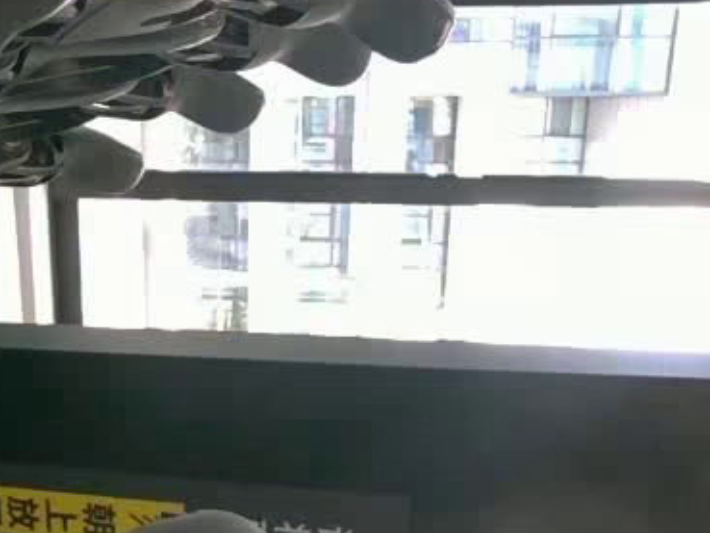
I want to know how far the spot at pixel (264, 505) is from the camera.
28.9 centimeters.

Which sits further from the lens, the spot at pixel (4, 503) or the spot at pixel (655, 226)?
The spot at pixel (655, 226).

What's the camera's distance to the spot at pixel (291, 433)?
28.5 centimeters.

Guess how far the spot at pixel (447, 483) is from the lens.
28.6 centimeters.

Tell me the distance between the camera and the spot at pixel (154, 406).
28.4 centimeters.

